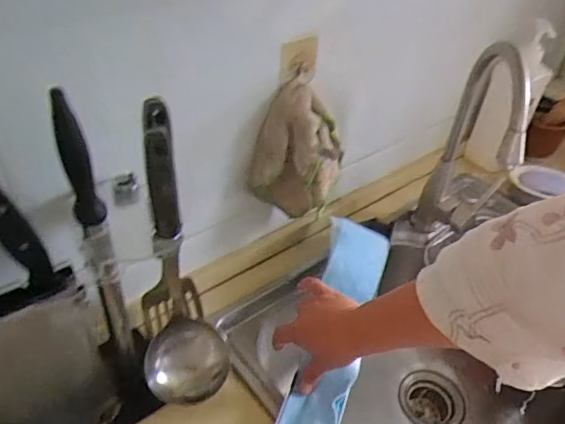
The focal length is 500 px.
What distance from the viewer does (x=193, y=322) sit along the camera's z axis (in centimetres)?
57.3

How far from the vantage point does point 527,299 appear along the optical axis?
0.377 meters

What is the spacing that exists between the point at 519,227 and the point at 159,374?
0.385 m

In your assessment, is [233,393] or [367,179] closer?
[233,393]

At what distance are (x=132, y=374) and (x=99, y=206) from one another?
0.896 feet

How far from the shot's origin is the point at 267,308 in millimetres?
735

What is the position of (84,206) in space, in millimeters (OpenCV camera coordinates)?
(-171, -5, 433)

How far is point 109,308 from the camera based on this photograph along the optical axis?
52.0 cm

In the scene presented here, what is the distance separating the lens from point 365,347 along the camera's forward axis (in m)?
0.534

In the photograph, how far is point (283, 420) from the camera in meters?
0.587

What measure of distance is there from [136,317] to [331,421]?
285mm

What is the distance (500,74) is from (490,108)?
0.251 ft

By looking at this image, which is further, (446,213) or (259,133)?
(446,213)

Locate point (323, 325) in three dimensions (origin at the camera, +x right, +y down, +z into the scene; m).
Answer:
(0.046, 0.129, 0.567)

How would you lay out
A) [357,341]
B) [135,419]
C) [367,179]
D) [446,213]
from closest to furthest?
[357,341], [135,419], [446,213], [367,179]

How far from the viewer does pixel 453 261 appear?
43.0 cm

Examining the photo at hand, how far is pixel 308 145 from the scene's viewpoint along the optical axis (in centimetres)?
63.6

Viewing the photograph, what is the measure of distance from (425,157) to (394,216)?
0.132m

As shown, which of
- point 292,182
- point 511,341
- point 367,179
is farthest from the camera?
point 367,179

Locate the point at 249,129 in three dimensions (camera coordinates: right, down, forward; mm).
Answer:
(-40, -102, 618)

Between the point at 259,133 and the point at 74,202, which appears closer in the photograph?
the point at 74,202

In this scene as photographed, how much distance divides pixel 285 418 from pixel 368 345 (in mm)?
145

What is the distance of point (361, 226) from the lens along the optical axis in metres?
0.782
